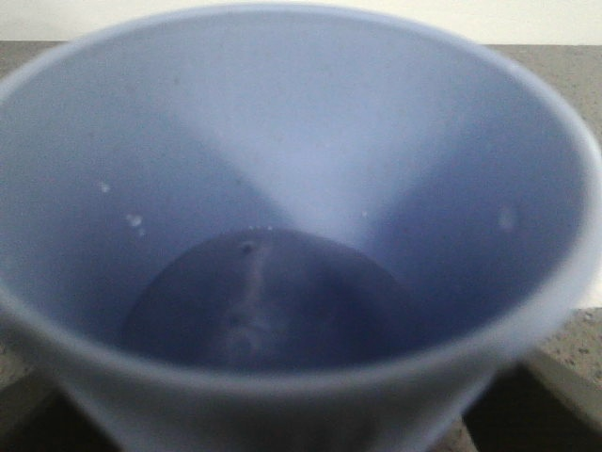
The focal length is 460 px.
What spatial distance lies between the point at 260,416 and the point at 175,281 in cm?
5.4

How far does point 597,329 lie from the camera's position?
0.170m

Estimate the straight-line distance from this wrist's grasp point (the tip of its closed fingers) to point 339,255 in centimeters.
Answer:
2.3

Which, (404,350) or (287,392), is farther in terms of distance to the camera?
(404,350)

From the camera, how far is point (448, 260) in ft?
0.347

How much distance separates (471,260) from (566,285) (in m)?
0.037

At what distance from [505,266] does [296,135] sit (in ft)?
0.177

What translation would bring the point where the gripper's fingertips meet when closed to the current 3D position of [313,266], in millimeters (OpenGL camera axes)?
(1, 19, -2)

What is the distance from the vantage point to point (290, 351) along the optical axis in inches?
4.25

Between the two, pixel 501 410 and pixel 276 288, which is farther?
pixel 276 288

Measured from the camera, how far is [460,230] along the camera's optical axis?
0.335 feet

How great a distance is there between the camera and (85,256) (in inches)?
3.66

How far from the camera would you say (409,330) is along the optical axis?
11.3 cm

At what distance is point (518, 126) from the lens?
0.095m

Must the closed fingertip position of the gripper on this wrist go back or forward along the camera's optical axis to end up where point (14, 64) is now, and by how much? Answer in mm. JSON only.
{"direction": "forward", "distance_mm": 188}

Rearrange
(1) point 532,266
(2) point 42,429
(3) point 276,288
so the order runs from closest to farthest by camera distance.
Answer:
(2) point 42,429
(1) point 532,266
(3) point 276,288

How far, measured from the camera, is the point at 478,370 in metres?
0.088

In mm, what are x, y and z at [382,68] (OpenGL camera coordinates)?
(18, 32, -101)

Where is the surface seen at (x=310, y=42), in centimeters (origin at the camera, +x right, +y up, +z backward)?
(0.3, 3.7, -10.1)

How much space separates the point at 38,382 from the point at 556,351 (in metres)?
0.158

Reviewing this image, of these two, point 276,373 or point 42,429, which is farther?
point 276,373

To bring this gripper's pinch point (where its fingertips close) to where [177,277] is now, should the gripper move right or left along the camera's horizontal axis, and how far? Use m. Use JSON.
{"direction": "left", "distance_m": 0.032}

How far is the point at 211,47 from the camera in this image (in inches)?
3.92

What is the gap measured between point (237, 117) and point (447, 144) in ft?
0.155

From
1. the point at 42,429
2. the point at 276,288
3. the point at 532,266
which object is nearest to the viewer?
the point at 42,429

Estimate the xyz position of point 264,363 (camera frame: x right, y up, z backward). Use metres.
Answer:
(-0.008, -0.034, -0.105)
